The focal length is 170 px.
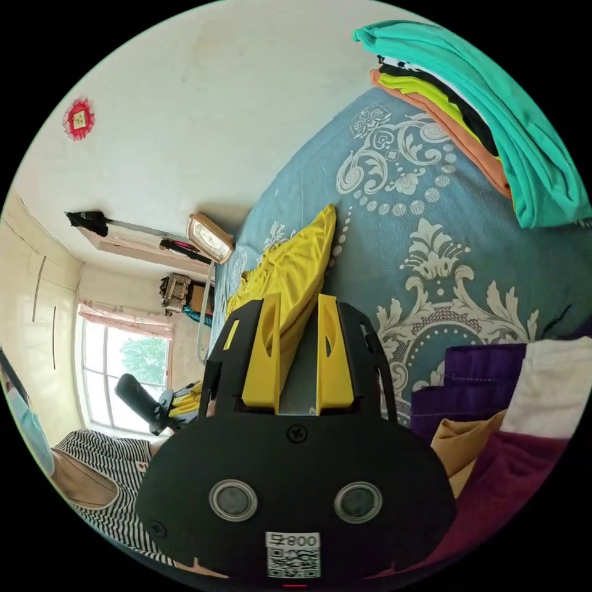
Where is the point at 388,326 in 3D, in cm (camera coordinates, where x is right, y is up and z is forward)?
(10.6, -2.8, 18.6)

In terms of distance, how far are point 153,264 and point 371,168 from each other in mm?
2873

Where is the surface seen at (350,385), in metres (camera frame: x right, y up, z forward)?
(0.022, -0.034, 0.065)

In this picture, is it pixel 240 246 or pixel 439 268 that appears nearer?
pixel 439 268

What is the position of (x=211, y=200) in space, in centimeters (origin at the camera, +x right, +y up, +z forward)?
(-50.2, 59.1, 83.0)

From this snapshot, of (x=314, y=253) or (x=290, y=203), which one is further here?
(x=290, y=203)

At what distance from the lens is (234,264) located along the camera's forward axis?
979 mm

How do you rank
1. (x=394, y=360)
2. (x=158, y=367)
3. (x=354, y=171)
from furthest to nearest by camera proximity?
(x=158, y=367) > (x=354, y=171) > (x=394, y=360)

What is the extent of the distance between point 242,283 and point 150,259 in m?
2.152

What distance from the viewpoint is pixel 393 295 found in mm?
187

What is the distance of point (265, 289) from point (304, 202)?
0.868ft

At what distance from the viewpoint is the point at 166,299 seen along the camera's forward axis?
7.007ft

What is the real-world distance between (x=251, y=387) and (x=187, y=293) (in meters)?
2.963

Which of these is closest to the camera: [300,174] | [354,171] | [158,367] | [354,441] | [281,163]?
[354,441]

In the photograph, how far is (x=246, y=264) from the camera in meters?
0.743

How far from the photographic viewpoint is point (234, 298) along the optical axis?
30.73 inches

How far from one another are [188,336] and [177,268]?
1.553 metres

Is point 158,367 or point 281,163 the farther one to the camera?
point 158,367

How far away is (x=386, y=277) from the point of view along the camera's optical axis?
0.199m

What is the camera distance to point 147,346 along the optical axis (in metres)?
2.621

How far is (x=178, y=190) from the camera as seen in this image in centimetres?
72.1

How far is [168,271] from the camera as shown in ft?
7.352

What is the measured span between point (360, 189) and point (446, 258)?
19.6cm
